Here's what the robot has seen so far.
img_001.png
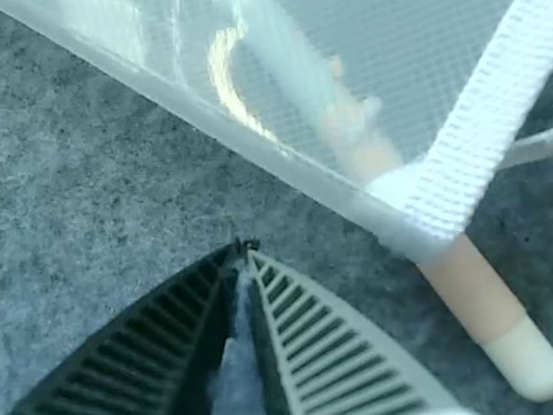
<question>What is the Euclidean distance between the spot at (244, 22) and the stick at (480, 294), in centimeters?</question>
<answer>7.8 centimetres</answer>
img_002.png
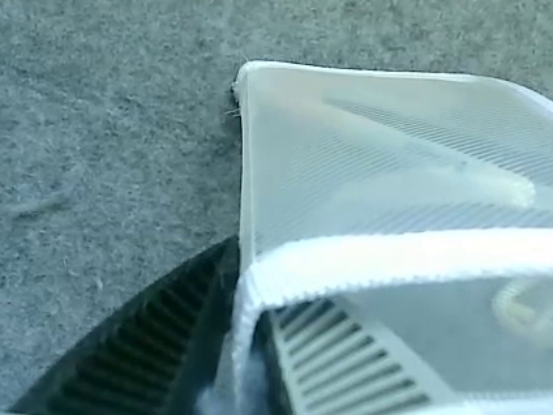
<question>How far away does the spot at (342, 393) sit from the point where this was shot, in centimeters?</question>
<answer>9.0 centimetres</answer>
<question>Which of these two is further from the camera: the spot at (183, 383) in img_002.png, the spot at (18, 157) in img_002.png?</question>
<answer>the spot at (18, 157) in img_002.png</answer>
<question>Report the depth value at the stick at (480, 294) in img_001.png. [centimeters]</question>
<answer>12.2 centimetres</answer>
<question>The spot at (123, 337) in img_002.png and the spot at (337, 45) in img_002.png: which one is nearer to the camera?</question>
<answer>the spot at (123, 337) in img_002.png</answer>
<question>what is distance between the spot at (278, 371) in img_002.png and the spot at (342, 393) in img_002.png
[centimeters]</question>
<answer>1.3 centimetres</answer>
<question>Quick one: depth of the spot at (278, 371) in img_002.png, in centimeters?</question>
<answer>9.9 centimetres</answer>
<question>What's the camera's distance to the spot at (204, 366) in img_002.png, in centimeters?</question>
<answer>10.8 centimetres</answer>
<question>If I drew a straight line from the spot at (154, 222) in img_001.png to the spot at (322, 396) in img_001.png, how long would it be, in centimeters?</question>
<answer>7.1 centimetres</answer>
